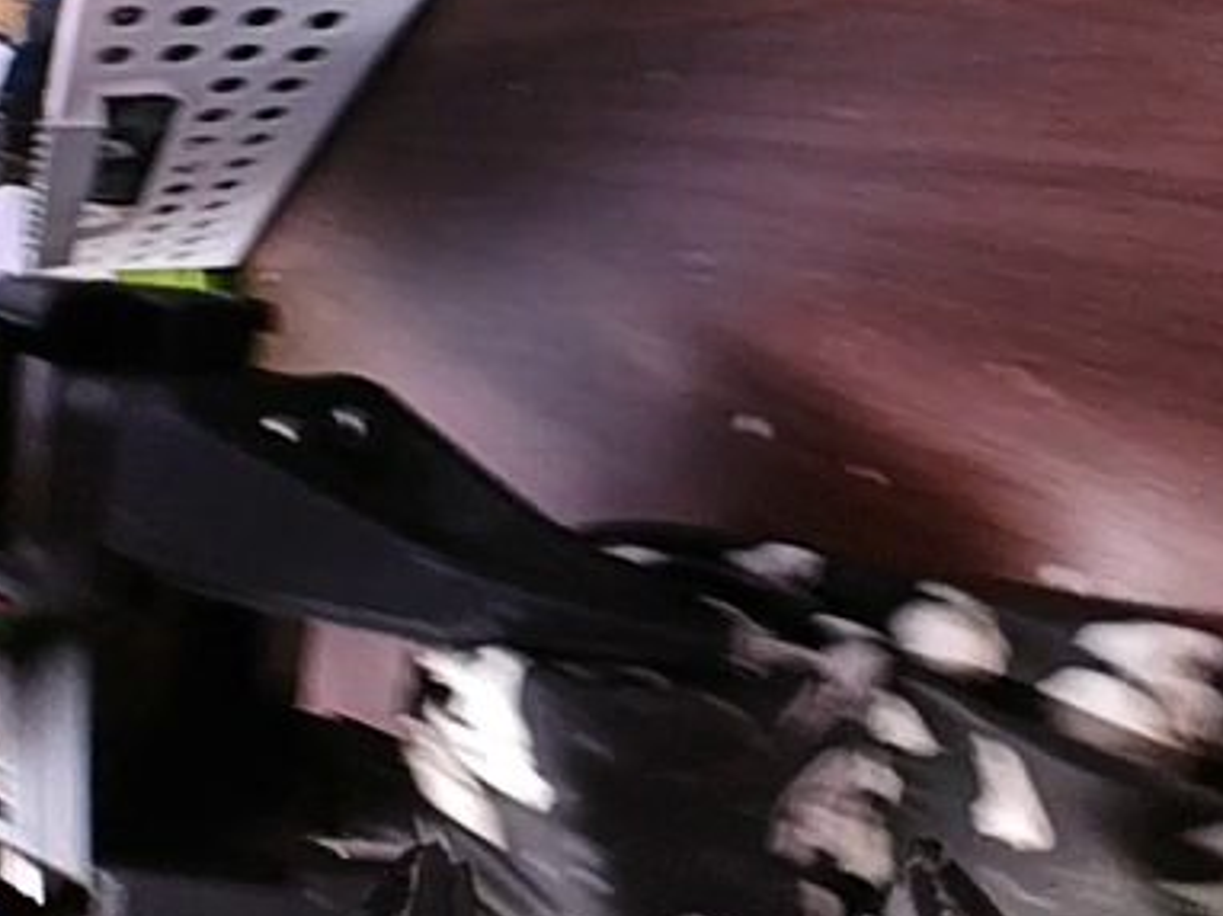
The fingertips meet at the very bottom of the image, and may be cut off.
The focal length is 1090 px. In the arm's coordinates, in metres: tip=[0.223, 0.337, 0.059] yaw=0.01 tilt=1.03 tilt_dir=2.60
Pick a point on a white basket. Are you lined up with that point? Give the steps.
White basket: at (251, 8)
Where the gripper would land if lowered straight down: (956, 789)
Offset right in the picture ≈ -0.147 m
Offset up in the picture ≈ 0.128 m
Picture right, in the arm's axes = (cos(yaw), sin(yaw)) = (cos(0.01), sin(0.01)) = (1.000, 0.010)
Picture up, in the arm's axes = (-sin(yaw), cos(yaw)) = (-0.010, 1.000)
Move = offset right × picture right + offset up × picture up = -0.147 × (1.000, 0.010) + 0.128 × (-0.010, 1.000) = (-0.148, 0.127) m
Goal = tip + move = (0.223, 0.337) + (-0.148, 0.127) = (0.075, 0.464) m
Distance to move = √((-0.148)² + 0.127²) = 0.195 m
Lined up (within 0.02 m)? 0.195 ≥ 0.02, so no
